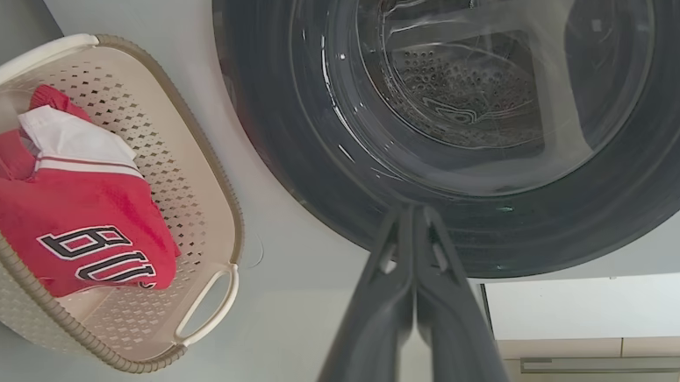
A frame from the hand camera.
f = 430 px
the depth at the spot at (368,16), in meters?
0.417 meters.
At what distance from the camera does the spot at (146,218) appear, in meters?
0.408 meters.
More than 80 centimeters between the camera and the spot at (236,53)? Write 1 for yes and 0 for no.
0
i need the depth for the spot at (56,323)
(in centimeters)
32.9 centimeters.
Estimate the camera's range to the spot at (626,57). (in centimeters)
33.9 centimeters.
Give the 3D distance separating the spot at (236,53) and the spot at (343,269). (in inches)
11.8 inches.
